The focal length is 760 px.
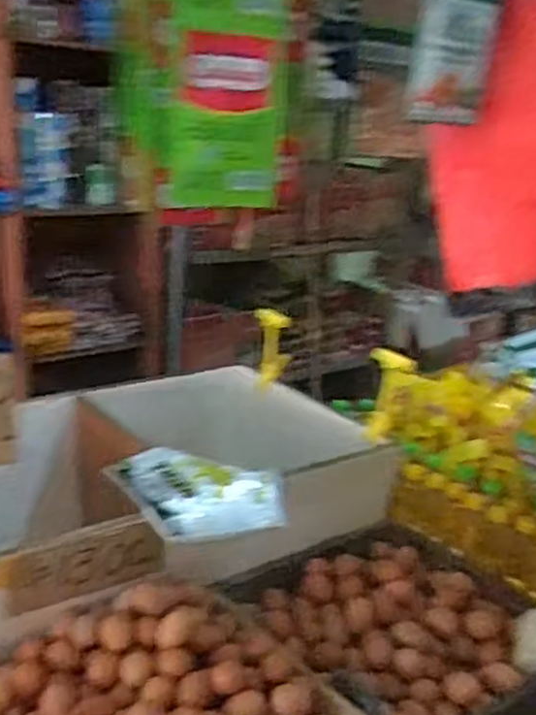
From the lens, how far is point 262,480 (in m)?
1.10

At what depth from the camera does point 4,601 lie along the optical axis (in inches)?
36.21

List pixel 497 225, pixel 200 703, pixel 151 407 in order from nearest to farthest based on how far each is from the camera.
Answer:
pixel 497 225
pixel 200 703
pixel 151 407

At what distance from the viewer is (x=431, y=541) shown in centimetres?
130.4

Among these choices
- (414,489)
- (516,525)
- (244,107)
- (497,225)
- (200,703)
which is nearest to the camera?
(244,107)

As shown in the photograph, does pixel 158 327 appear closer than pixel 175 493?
No

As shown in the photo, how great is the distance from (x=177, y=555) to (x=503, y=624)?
1.642 ft

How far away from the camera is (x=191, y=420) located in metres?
1.55

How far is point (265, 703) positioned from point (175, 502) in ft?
0.99

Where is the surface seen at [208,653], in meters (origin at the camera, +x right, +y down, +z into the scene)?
(-0.078, 0.388, 0.973)

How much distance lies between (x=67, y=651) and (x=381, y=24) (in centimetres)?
78.9

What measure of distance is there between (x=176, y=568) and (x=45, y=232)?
1154mm

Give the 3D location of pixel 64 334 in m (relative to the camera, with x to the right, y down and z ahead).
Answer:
(-0.576, -0.063, 2.164)

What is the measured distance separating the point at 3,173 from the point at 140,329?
0.57 meters

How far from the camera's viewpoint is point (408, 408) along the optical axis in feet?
5.03

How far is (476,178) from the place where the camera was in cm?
61.1

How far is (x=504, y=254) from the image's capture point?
1.991ft

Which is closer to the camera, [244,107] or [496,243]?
[244,107]

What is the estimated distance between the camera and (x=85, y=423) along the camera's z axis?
1433 millimetres

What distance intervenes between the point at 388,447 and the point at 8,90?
122.9cm

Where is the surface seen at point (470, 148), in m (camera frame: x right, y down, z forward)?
(0.158, -0.161, 0.611)

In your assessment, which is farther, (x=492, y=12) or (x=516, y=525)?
(x=516, y=525)

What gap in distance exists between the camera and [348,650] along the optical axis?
1067mm
